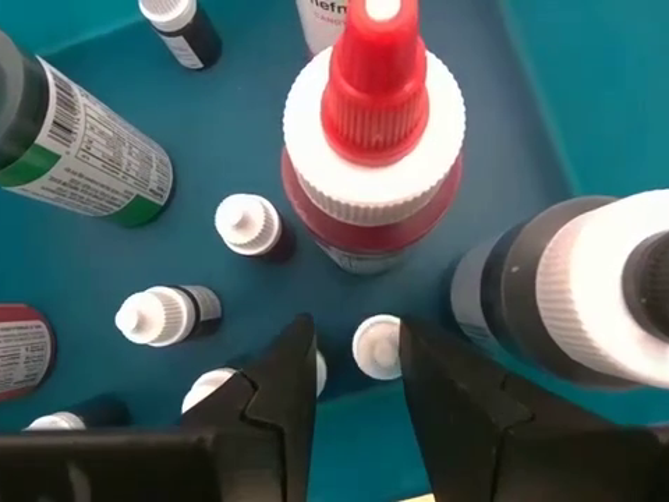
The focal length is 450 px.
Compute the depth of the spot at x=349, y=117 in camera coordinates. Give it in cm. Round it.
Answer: 6
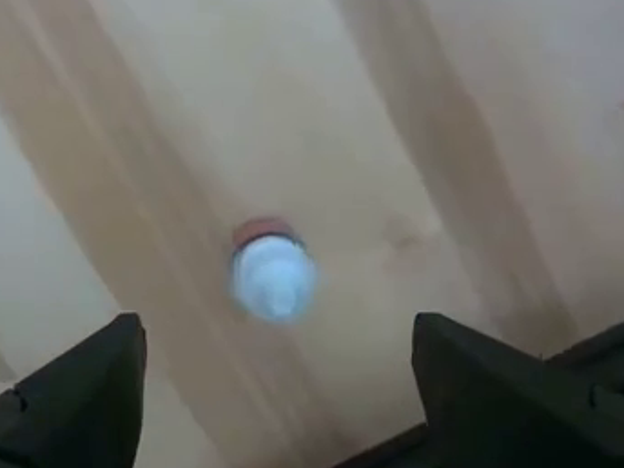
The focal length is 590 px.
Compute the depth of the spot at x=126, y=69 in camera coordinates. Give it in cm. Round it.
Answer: 15
